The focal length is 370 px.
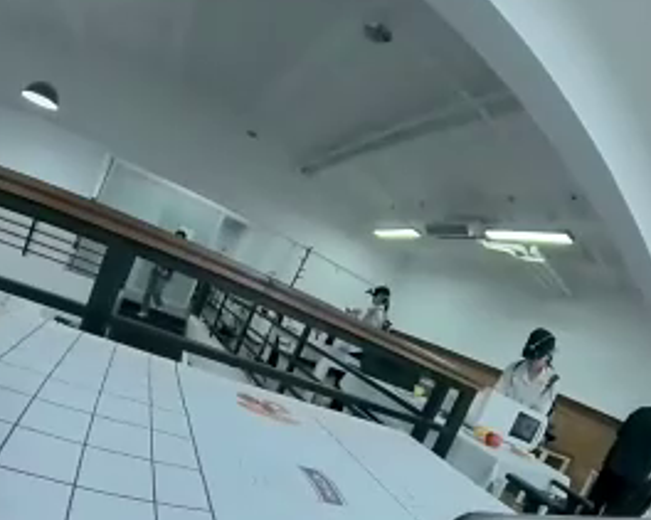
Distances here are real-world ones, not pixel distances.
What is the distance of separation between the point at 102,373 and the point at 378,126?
3.954 metres

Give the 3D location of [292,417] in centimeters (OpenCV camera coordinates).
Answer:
(-6.2, 28.6, 63.6)

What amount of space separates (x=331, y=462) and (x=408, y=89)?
3396 millimetres

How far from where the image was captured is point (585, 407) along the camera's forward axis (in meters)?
3.379

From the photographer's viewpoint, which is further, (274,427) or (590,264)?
(590,264)

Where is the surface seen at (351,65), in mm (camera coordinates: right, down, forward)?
(221, -1699, 3274)

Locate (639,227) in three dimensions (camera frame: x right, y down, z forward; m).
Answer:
(1.530, -0.264, 1.593)

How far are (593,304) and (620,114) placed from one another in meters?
3.351

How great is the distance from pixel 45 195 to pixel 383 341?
0.890 m

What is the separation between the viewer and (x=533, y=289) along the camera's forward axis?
4.506 m

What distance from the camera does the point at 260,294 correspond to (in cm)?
86.9

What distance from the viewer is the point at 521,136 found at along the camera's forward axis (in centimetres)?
301.0

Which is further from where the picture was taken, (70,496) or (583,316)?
(583,316)

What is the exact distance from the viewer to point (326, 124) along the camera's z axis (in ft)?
14.155

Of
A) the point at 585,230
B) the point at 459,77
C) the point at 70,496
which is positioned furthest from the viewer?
the point at 585,230

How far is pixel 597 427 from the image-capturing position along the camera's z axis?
3.173 m

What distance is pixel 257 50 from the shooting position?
346.3 cm

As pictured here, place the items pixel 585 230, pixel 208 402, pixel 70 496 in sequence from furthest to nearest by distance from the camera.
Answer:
pixel 585 230
pixel 208 402
pixel 70 496

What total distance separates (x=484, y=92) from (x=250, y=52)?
6.852 feet

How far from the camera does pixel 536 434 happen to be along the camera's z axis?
1817 millimetres

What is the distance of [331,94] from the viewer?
378.9 centimetres

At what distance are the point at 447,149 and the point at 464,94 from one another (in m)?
0.835

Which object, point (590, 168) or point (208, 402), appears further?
point (590, 168)
